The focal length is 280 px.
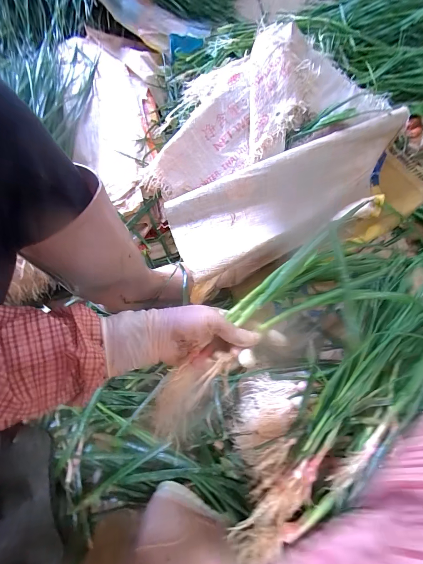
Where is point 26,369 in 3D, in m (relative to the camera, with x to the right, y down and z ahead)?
(-0.163, 0.077, 0.246)

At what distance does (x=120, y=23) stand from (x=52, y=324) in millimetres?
908

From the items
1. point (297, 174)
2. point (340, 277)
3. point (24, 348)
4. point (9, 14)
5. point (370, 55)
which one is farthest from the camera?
point (370, 55)

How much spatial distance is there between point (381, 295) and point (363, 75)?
72.5 centimetres

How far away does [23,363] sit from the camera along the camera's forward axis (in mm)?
245

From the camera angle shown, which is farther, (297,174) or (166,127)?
(166,127)

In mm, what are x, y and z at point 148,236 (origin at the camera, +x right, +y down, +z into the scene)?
(-140, -102, 617)

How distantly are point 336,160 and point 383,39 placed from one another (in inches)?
24.55

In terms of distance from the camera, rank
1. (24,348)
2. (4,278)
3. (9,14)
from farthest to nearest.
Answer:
1. (9,14)
2. (4,278)
3. (24,348)

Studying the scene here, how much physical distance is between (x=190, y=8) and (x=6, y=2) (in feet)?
1.70

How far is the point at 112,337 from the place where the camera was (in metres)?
0.29

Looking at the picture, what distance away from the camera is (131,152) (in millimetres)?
610

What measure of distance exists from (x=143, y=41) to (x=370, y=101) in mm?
613

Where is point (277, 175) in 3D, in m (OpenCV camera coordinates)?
(0.135, -0.219, 0.572)

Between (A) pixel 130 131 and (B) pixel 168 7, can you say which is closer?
(A) pixel 130 131

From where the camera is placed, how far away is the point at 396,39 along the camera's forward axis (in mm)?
861

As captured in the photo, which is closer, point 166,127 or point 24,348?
point 24,348

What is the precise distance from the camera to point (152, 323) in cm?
30.8

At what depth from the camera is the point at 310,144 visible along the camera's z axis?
0.58 meters

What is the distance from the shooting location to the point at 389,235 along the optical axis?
65.9 centimetres

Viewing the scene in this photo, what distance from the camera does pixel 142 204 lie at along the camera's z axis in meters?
0.59

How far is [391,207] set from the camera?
2.029 feet

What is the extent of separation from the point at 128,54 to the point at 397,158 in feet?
2.42
